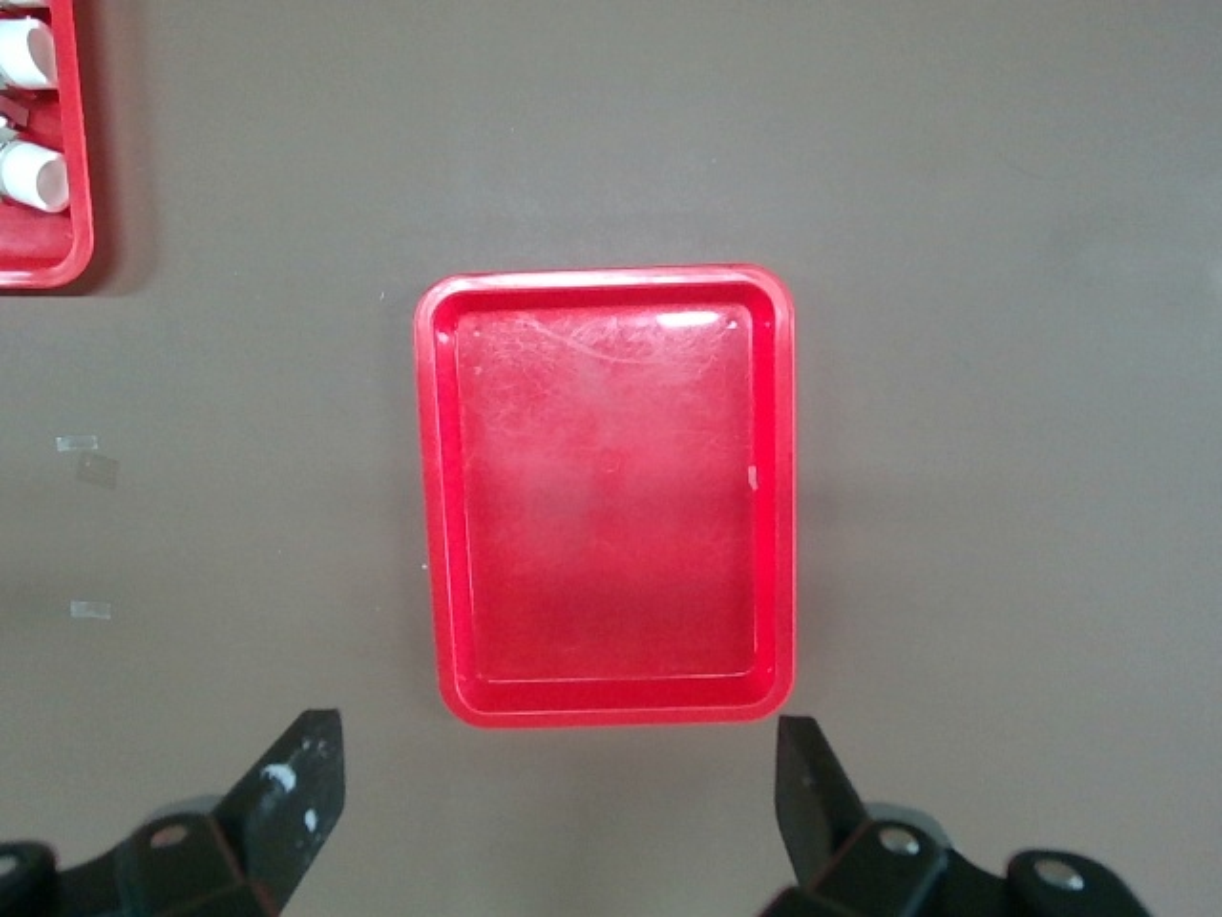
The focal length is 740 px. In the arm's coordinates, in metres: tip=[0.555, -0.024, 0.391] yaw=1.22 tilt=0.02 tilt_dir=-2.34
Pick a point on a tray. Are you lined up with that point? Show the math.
Tray: pixel (608, 499)
Spot straight below the gripper: (607, 484)
Offset right in the image ≈ 0.000 m
Offset up in the image ≈ -0.012 m
Image right, in the arm's axes = (cos(yaw), sin(yaw)) = (cos(1.22), sin(1.22)) = (0.344, 0.939)
Image up, in the arm's axes = (-sin(yaw), cos(yaw)) = (-0.939, 0.344)
Move = offset right × image right + offset up × image up = 0.000 × (0.344, 0.939) + (-0.012) × (-0.939, 0.344) = (0.011, -0.004) m
Goal = tip + move = (0.555, -0.024) + (0.011, -0.004) = (0.566, -0.028) m
Length of the move = √(0.011² + (-0.004)²) = 0.012 m
Lined up (within 0.02 m)? 0.012 < 0.02, so yes
